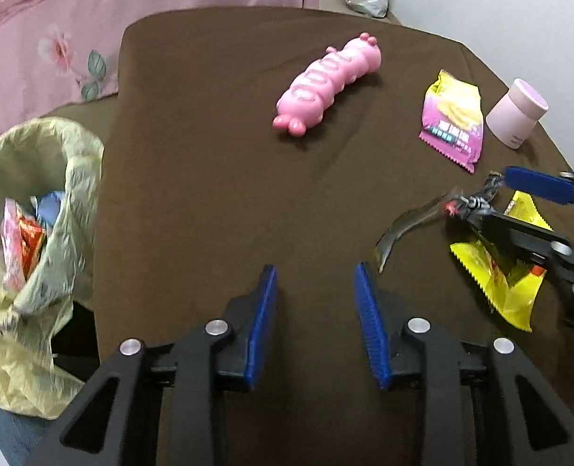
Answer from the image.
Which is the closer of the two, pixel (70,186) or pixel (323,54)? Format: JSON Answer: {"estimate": "pixel (70,186)"}
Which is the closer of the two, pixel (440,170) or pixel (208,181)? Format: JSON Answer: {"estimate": "pixel (208,181)"}
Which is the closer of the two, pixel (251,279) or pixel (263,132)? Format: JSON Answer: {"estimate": "pixel (251,279)"}
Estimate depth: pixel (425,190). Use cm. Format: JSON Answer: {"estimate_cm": 18.4}
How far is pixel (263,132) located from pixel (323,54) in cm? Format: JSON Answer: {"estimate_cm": 13.7}
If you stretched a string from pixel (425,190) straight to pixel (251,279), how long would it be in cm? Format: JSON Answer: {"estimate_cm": 13.2}
